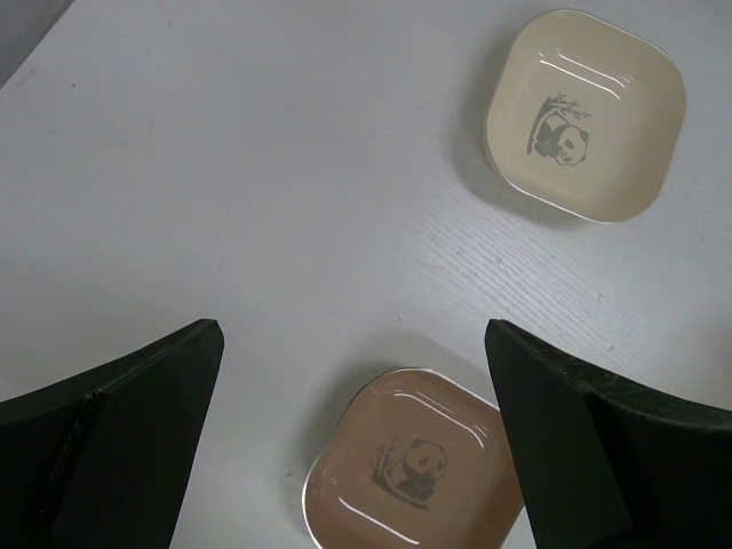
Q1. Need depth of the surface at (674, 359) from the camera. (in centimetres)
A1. roughly 35.9 centimetres

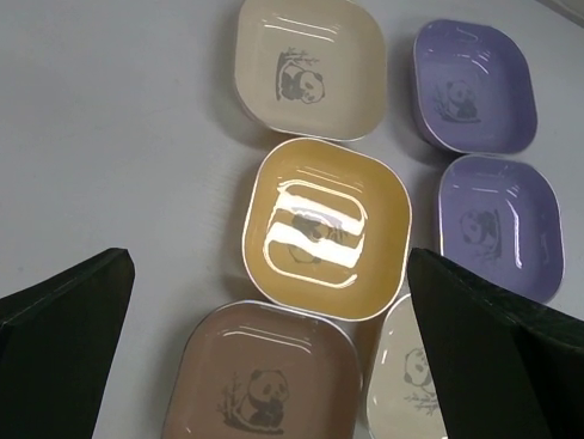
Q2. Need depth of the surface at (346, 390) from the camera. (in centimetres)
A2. roughly 38.0 centimetres

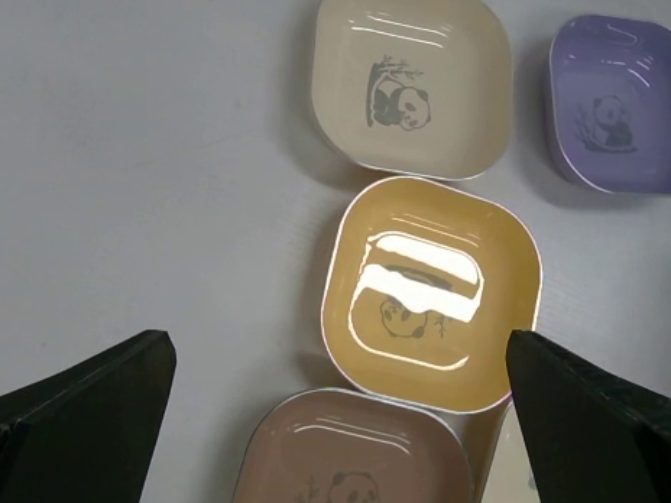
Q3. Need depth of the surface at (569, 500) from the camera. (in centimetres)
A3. roughly 10.6 centimetres

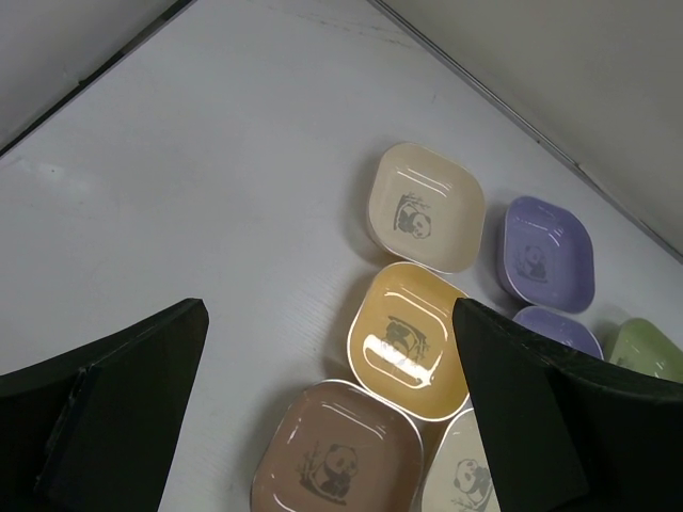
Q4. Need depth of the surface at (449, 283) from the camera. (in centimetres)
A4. roughly 45.2 centimetres

